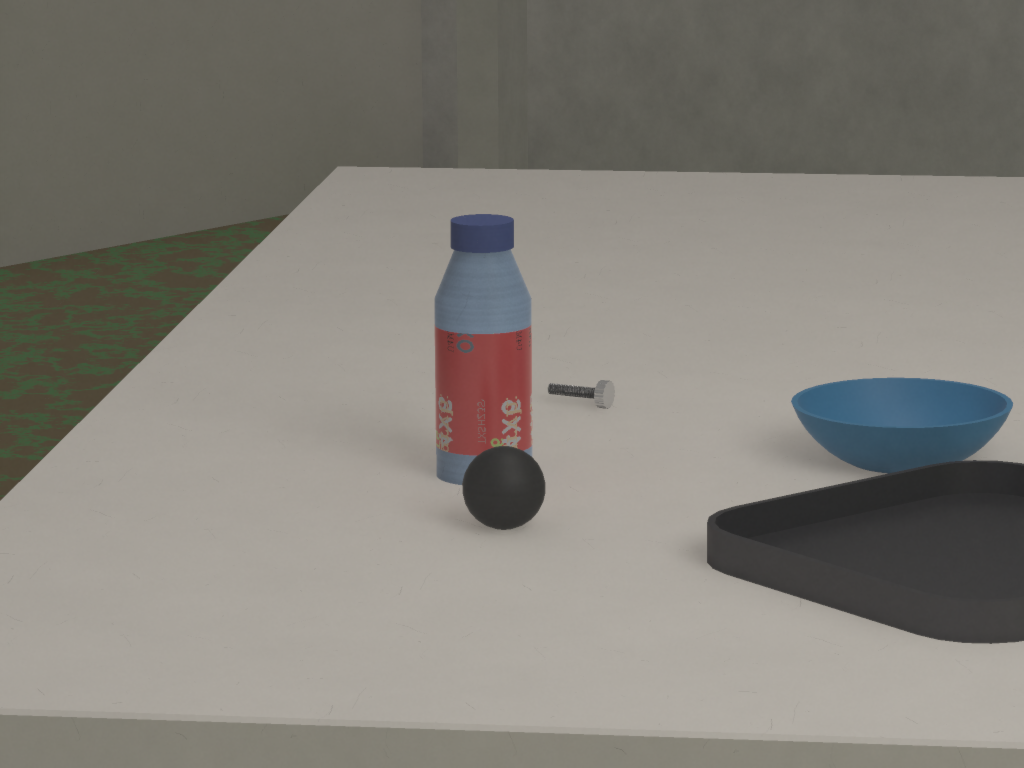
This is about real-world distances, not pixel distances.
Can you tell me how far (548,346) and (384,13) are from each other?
12.763 ft

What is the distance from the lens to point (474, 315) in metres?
1.943

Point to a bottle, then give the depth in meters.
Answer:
(481,347), 1.946 meters

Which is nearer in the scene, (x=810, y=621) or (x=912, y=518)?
(x=810, y=621)

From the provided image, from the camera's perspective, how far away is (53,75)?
18.631 feet

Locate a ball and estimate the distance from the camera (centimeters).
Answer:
[503, 487], 186.2 centimeters

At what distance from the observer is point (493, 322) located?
194.4 cm

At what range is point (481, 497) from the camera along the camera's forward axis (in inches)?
73.46

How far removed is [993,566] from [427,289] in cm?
67.6

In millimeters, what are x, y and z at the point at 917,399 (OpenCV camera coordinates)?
(200, 8, 2041)

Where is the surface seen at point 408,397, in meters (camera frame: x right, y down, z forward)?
(-0.054, 0.007, 2.144)

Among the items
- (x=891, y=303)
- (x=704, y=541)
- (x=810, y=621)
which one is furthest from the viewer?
(x=891, y=303)

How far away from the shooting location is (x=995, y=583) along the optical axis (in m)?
1.778

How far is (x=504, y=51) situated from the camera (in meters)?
4.825

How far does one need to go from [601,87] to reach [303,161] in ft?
1.498

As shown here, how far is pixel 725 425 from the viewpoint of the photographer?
2.078m

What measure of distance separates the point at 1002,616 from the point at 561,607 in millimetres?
190

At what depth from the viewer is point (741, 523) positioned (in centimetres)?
185.1
